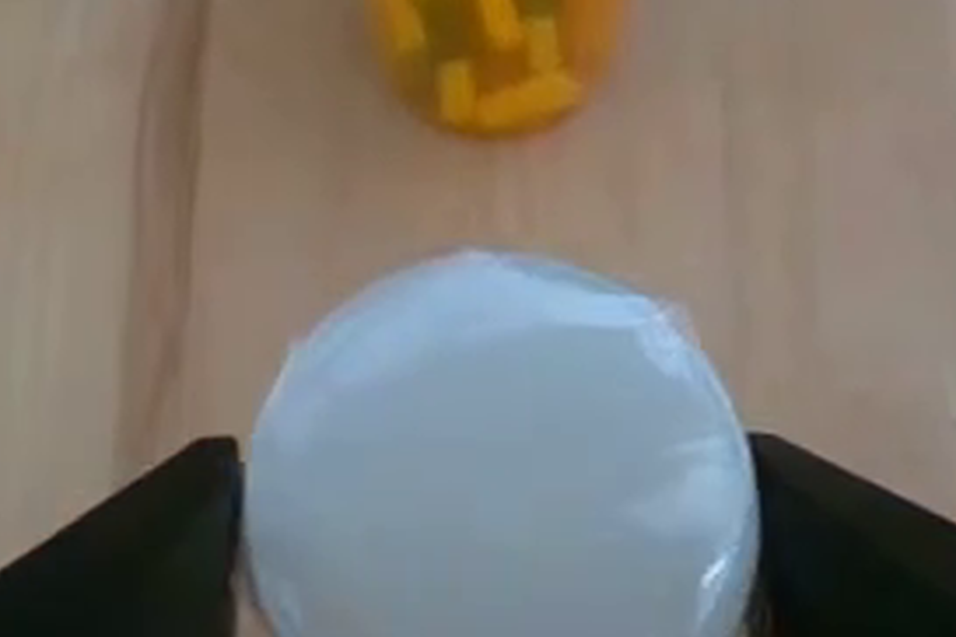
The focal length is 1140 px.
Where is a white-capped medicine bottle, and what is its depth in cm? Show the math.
Position in the image: (499, 509)
Opposite edges: (246, 516), (758, 516)
Apparent size = 758 − 246 = 512 px
True size ≈ 4.3 cm
Depth = focal length × true size ÷ apparent size = 1140 × 4.3 ÷ 512 = 9.6 cm
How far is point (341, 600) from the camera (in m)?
0.094
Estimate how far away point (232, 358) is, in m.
0.170
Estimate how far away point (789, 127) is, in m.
0.172
